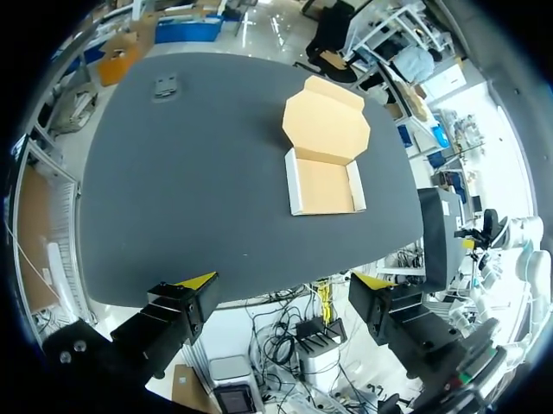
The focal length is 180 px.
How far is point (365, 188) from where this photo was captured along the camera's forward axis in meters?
0.515

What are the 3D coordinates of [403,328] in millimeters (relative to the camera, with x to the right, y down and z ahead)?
(44, 43, 47)

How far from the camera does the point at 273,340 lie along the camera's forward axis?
913 millimetres

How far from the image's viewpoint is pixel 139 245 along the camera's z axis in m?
0.250

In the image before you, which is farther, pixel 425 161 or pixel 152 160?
pixel 425 161

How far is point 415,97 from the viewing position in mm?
1090

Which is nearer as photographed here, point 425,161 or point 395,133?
point 395,133

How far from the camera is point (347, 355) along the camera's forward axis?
1.246 m

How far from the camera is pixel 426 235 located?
0.992 m

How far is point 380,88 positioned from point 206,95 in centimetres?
367.6

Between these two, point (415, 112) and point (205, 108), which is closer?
point (205, 108)

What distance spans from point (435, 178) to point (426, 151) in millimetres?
1493

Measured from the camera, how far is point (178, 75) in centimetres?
32.6

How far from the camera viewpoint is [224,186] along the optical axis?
13.44 inches

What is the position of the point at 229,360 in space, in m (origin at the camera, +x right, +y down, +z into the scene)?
(-0.318, 0.850, 0.751)

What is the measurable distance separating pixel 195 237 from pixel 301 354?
3.394 feet

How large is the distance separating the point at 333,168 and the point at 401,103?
1312 mm

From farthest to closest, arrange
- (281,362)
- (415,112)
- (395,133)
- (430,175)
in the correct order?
1. (430,175)
2. (415,112)
3. (281,362)
4. (395,133)

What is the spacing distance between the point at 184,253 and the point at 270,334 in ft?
3.041

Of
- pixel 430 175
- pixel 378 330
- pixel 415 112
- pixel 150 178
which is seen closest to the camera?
pixel 378 330

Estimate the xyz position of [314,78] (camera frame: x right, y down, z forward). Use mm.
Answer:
(65, -301, 318)

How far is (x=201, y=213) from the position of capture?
1.029 ft

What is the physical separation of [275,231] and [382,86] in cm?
379.8
